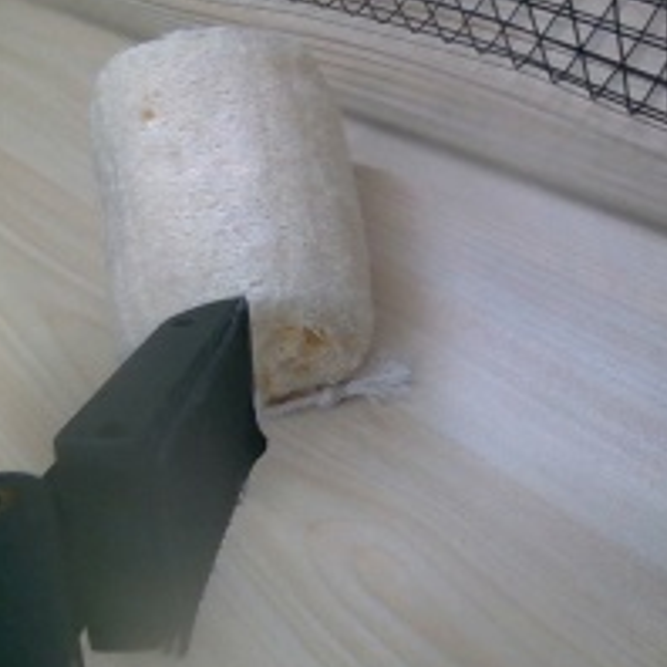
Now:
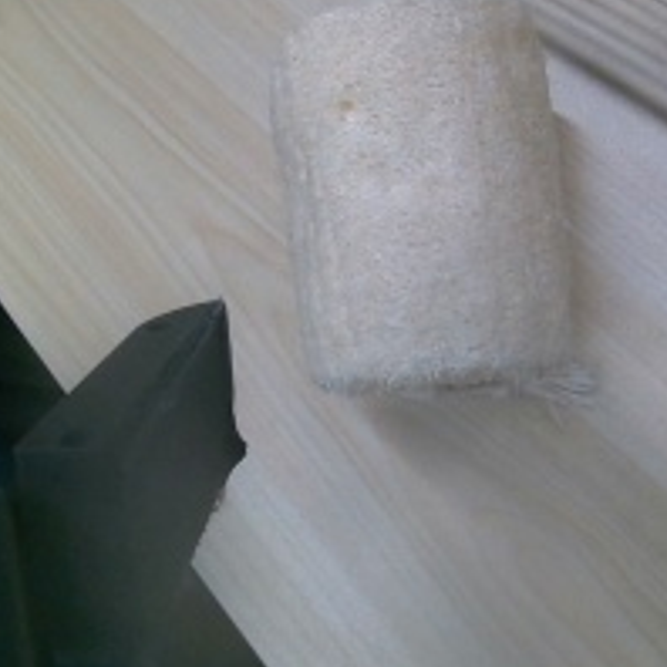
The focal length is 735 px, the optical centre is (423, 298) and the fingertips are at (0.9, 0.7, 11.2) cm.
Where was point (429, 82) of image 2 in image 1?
[217, 90]
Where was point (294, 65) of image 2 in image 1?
[104, 92]
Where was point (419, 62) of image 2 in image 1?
[208, 75]
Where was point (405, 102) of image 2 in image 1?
[197, 105]
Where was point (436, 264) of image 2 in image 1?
[220, 220]
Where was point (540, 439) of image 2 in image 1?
[368, 440]
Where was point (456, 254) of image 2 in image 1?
[238, 210]
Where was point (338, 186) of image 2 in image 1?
[137, 174]
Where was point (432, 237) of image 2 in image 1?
[217, 200]
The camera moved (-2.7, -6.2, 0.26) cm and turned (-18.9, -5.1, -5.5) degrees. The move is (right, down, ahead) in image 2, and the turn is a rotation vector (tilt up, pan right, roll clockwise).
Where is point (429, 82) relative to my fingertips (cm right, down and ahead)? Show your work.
Same point in image 1: (217, 90)
Lens distortion: small
With the camera's turn undone = (217, 90) rotated by (18.9, 5.1, 5.5) degrees = (294, -222)
Parallax in y = -222 - 82 = -304 px
Pixels from centre = -222 - 298 = -520 px
Depth = (focal length * move down - pixels from centre * move ahead) / parallax = (735 * (-6.2) - (-520) * 0.26) / (-304) = (-4557 - (-135.2)) / (-304) = -4421.8 / (-304) = 14.5 cm
Right of the camera = (x - centre x) * depth / focal length = (429 - 423) * 14.5 / 735 = 0.1 cm
Down from the camera = (y - centre y) * depth / focal length = (82 - 298) * 14.5 / 735 = -4.3 cm
Offset = (right, down, depth) - fingertips = (0.1, -4.3, 14.5) - (0.9, 0.7, 11.2) = (-0.8, -5.0, 3.3) cm
Would closing now pinch that exact spot? no
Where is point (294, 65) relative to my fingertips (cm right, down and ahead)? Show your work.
Same point in image 1: (104, 92)
Lens distortion: small
With the camera's turn undone = (104, 92) rotated by (18.9, 5.1, 5.5) degrees = (169, -227)
Parallax in y = -227 - 65 = -292 px
Pixels from centre = -227 - 298 = -525 px
Depth = (focal length * move down - pixels from centre * move ahead) / parallax = (735 * (-6.2) - (-525) * 0.26) / (-292) = (-4557 - (-136.5)) / (-292) = -4420.5 / (-292) = 15.1 cm
Right of the camera = (x - centre x) * depth / focal length = (294 - 423) * 15.1 / 735 = -2.7 cm
Down from the camera = (y - centre y) * depth / focal length = (65 - 298) * 15.1 / 735 = -4.8 cm
Offset = (right, down, depth) - fingertips = (-2.7, -4.8, 15.1) - (0.9, 0.7, 11.2) = (-3.6, -5.5, 3.9) cm
Would closing now pinch that exact spot? no
